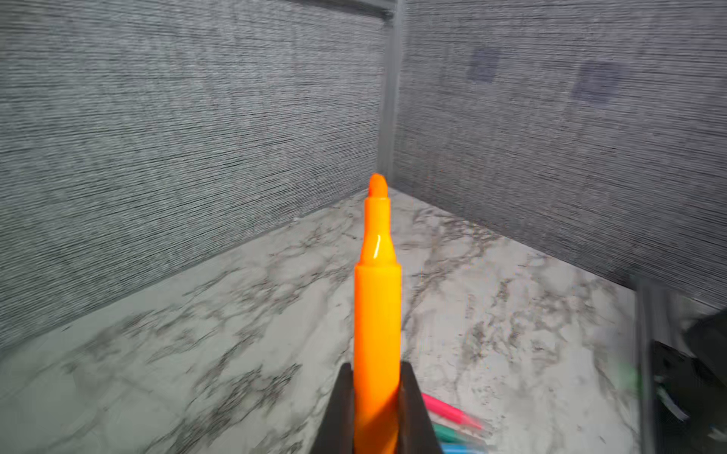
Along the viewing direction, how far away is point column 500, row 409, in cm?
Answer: 33.6
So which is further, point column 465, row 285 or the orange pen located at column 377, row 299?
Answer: point column 465, row 285
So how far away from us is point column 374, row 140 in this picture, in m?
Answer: 0.870
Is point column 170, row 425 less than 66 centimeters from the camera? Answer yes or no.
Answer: Yes.
